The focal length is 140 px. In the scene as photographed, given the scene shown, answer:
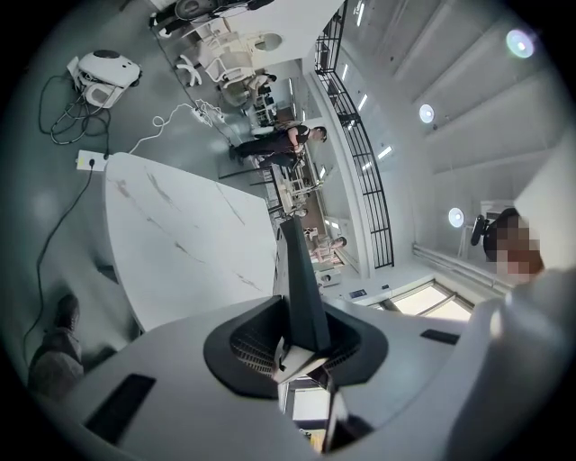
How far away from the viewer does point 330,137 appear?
3.648 m

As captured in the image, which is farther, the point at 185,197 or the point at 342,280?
the point at 342,280

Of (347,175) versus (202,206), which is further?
(347,175)

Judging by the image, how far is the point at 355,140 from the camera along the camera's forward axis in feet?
12.817

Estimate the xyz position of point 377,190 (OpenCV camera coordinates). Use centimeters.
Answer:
(283.7, -121.9, 387.9)

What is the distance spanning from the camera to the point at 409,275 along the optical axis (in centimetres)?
325.1

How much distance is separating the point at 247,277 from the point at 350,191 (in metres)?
4.079

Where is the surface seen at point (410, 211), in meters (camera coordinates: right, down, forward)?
(4.380, -0.612, 3.950)

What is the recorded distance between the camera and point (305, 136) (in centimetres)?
185.0

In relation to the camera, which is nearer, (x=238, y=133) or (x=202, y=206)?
(x=202, y=206)

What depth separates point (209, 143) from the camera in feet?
4.727

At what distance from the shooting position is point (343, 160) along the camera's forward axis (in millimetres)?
3682

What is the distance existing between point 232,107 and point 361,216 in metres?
4.451

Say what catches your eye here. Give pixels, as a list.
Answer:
- thin dark slab [301,278]

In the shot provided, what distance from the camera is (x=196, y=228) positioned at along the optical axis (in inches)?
8.80

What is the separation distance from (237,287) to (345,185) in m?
4.133

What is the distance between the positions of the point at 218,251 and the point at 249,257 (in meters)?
0.151

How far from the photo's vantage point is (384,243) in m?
4.022
